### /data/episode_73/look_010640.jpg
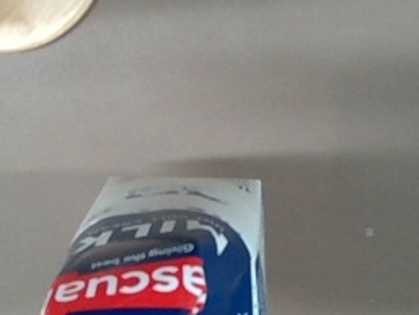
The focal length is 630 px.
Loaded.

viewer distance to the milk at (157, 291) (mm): 151
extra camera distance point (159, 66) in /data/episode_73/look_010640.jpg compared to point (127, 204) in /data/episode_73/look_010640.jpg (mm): 168
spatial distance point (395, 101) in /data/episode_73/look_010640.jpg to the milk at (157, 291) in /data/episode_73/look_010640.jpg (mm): 278
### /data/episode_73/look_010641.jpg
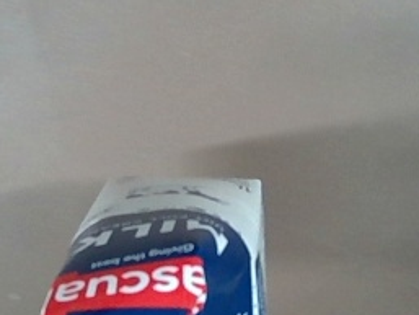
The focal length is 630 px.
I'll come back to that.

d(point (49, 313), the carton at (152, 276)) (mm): 27
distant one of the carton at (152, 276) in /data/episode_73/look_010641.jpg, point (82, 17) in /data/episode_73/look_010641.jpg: point (82, 17) in /data/episode_73/look_010641.jpg
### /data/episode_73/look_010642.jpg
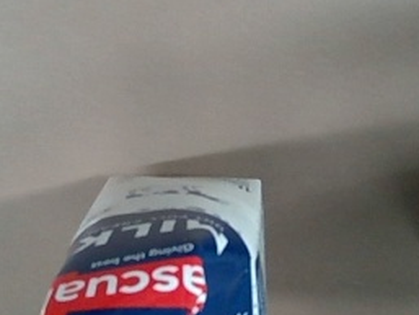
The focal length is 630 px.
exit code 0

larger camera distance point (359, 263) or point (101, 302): point (359, 263)
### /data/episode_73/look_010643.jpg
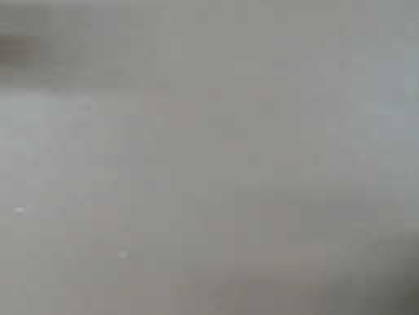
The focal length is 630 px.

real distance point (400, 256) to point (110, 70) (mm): 318
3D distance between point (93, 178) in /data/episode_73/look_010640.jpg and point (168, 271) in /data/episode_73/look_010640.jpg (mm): 247
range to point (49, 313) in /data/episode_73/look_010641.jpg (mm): 146
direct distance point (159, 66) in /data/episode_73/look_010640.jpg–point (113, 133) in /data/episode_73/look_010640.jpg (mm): 50
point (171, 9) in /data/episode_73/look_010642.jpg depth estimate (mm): 327
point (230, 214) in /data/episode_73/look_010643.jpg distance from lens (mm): 580
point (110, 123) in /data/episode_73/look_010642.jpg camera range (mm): 336
